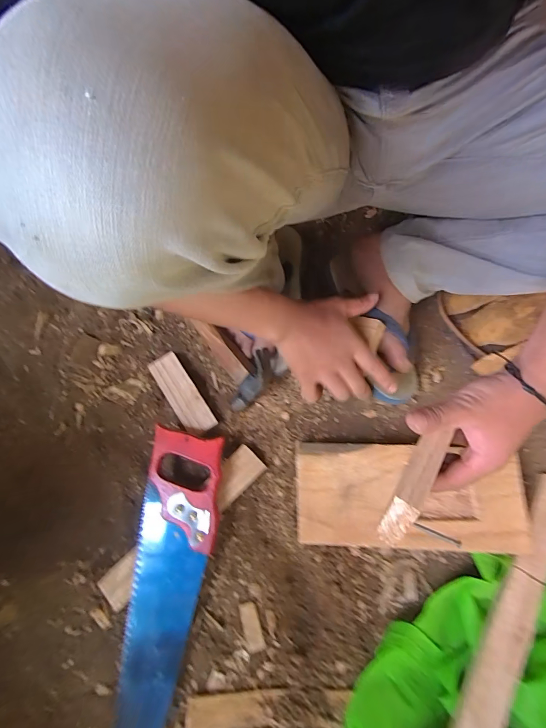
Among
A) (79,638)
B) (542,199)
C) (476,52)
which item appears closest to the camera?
(476,52)

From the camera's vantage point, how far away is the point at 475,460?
291mm

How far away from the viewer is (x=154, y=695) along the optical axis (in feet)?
1.240

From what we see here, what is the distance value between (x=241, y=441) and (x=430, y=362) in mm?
302

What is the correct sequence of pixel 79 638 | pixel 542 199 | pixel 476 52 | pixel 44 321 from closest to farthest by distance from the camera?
pixel 476 52 → pixel 542 199 → pixel 79 638 → pixel 44 321

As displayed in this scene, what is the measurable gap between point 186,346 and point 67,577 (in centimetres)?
32.3

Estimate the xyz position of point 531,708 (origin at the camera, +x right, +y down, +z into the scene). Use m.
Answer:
(0.263, 0.352, 0.356)

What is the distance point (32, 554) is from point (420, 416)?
18.43 inches

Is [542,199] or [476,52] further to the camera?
[542,199]

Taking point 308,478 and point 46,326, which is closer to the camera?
point 308,478

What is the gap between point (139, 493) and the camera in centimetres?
45.4

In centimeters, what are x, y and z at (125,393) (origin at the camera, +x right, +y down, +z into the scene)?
(-20.9, 4.1, 49.4)

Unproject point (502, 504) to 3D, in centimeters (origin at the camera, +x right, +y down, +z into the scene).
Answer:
(27.1, 16.6, 41.2)

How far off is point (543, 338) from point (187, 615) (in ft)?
1.473

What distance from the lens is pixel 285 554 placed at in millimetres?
450

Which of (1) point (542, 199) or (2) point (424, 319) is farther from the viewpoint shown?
(2) point (424, 319)

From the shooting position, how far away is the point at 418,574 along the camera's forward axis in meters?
0.443

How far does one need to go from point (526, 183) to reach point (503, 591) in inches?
17.26

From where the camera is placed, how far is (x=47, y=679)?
0.406 meters

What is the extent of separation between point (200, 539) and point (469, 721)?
0.333 metres

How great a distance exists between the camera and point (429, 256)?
0.433 metres

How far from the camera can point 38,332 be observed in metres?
0.509

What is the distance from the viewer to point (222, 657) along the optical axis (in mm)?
411
